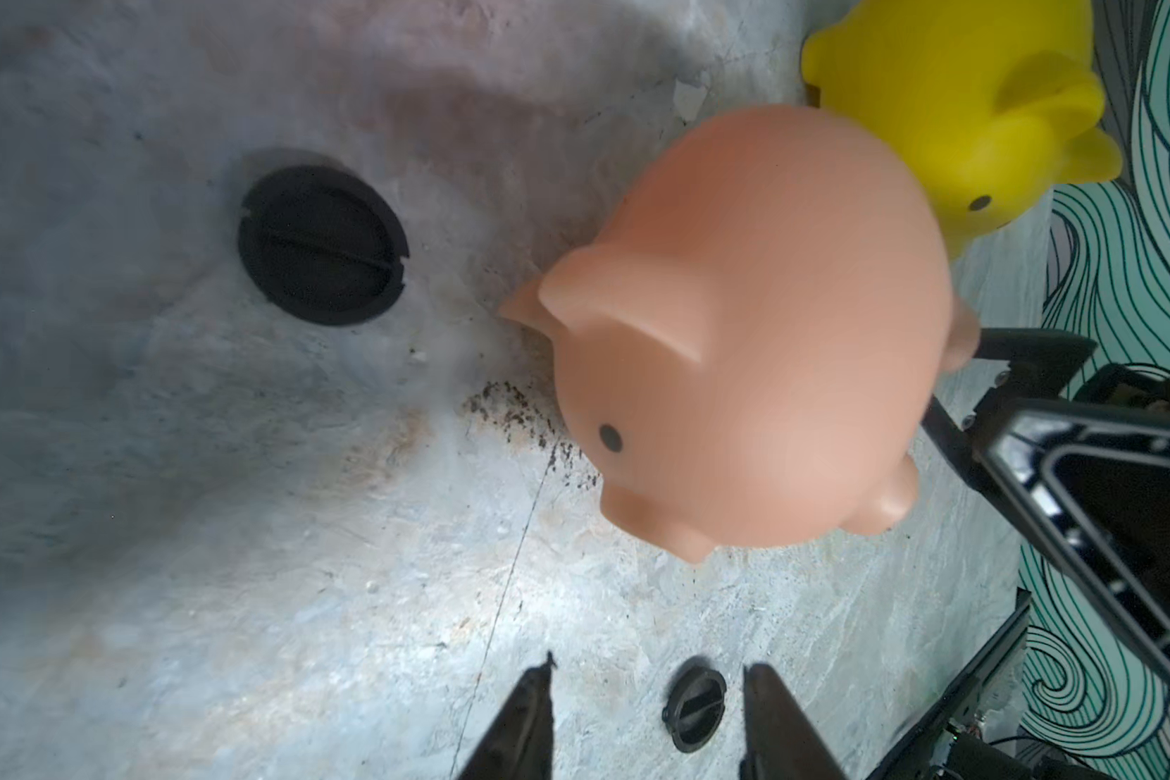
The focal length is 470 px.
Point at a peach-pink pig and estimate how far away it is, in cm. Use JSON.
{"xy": [754, 331], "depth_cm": 9.3}
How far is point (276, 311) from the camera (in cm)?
11.7
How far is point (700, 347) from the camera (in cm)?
9.3
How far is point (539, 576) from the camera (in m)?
0.170
